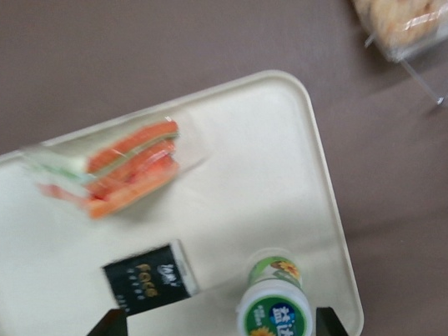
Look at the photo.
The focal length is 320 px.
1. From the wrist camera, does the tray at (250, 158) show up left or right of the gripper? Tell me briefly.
Measured against the claw, the tray at (250, 158) lies right.
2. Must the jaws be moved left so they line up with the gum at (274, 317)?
No
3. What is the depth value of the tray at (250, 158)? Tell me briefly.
The tray at (250, 158) lies at roughly 299 mm from the camera.
